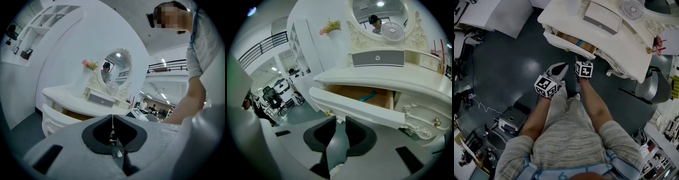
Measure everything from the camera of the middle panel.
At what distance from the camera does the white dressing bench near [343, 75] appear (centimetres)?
Close to 21.0 cm.
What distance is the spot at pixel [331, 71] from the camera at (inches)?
Close to 14.1 in.
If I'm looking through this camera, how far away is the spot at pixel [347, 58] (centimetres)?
About 29.5 cm.
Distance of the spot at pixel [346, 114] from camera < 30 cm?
Yes
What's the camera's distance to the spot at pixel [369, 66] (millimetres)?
That's 217 mm.
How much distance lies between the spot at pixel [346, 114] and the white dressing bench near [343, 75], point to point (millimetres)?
Around 146 mm, point to point.
